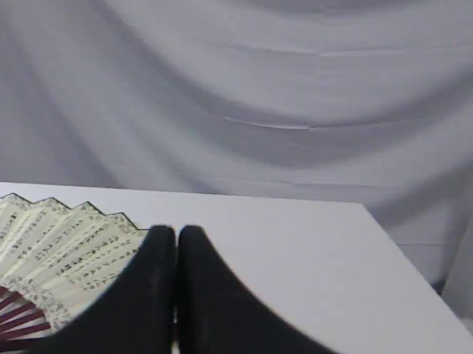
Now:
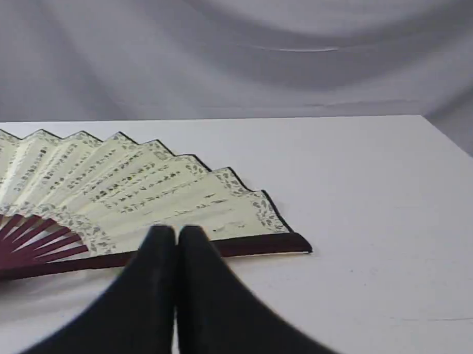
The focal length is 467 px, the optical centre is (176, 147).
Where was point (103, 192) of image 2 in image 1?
[68, 266]
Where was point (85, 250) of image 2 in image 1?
[48, 327]
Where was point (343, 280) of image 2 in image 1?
out of view
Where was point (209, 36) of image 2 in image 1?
[179, 102]
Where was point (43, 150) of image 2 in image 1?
[13, 215]
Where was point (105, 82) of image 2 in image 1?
[76, 134]
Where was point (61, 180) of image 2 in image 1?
[28, 249]
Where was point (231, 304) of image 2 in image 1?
on the gripper
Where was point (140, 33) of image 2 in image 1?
[114, 92]
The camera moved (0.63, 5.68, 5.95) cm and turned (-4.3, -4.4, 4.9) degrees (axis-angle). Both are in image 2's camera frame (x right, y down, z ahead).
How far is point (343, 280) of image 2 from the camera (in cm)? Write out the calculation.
In image 1: out of view, so can't triangulate
Depth by eye ≈ 40.1 cm
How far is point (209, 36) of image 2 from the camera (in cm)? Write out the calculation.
In image 1: (179, 102)
Lens distortion: small
With the camera's turn undone = (179, 102) rotated by (4.3, 4.4, -4.9) degrees = (210, 64)
Shift in y = 64 − 36 = 28 px
Pixels from centre = 64 − 147 = -83 px
Depth = (focal length × move down − pixels from centre × move ahead) / shift = (467 × 5.68 − (-83) × 5.95) / 28 = (2652.56 − (-493.85)) / 28 = 3146.41 / 28 = 112.4 cm
